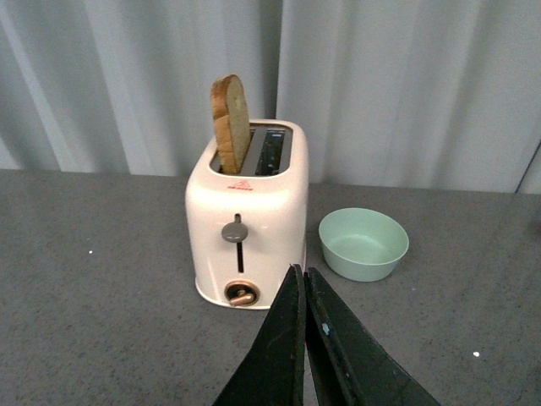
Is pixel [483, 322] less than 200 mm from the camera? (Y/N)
N
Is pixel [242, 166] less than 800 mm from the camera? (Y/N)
Y
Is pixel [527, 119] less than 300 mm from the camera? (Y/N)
N
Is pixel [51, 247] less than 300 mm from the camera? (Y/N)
N
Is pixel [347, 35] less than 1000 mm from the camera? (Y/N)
Y
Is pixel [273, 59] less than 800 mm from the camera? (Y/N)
Y
